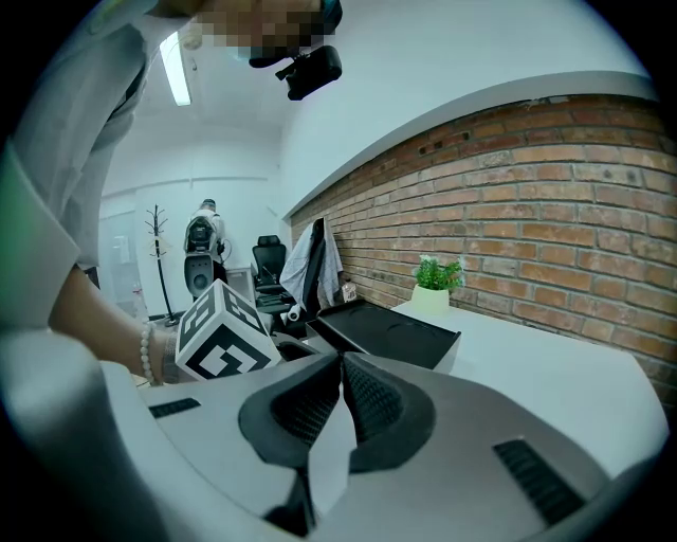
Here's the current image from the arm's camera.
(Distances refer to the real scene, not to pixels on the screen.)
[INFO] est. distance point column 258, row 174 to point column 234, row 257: 1435mm
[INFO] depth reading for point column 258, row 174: 2226mm
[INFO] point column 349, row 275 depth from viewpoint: 1163mm
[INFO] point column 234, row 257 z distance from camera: 2192mm
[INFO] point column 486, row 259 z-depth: 423mm
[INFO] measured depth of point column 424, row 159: 553mm
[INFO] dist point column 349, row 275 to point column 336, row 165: 752mm
